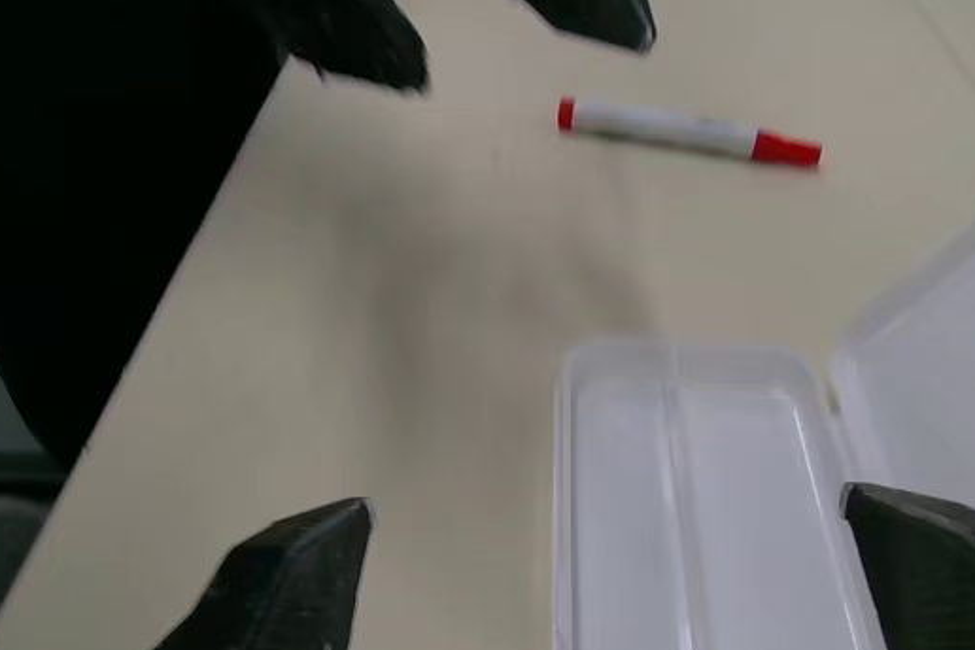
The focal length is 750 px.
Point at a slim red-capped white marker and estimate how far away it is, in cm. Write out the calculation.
Location: (654, 125)
Edge pixels: (557, 112), (820, 153)
Span in pixels = √((820 − 557)² + (153 − 112)²) = 266 px
True span ≈ 12.7 cm
Depth = focal length × true span / span in pixels = 750 × 12.7 / 266 = 35.8 cm
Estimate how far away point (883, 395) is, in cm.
23.8
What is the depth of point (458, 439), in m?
0.246
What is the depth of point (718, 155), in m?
0.355
